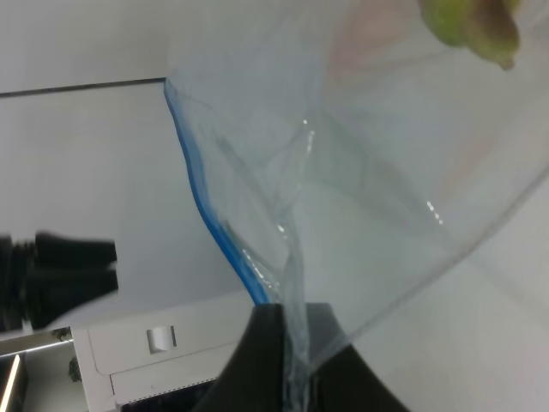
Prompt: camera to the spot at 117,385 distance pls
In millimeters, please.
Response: 1469

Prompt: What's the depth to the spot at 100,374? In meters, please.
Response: 1.438

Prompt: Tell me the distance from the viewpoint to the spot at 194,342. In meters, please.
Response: 1.515

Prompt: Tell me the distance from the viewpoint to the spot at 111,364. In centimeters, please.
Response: 144.0

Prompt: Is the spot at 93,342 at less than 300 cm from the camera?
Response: yep

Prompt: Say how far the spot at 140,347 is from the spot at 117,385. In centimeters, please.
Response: 12.9

